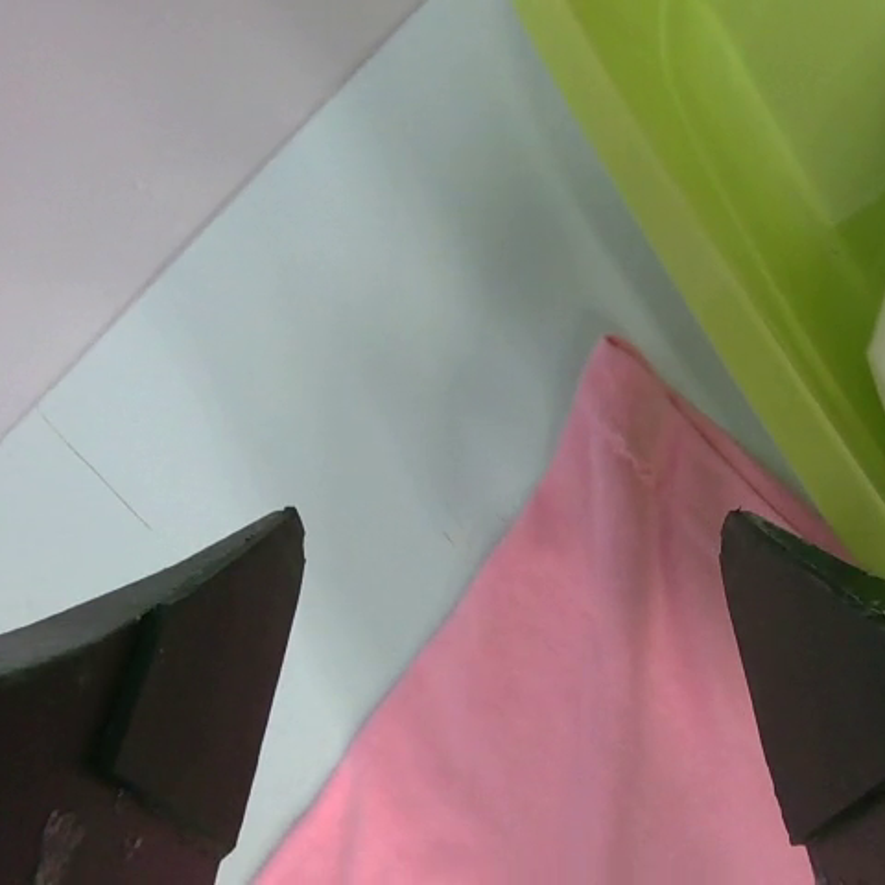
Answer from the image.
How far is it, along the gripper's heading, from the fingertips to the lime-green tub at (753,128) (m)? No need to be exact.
0.08 m.
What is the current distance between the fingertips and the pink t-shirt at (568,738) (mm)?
95 mm.
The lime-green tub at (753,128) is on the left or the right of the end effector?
Right.
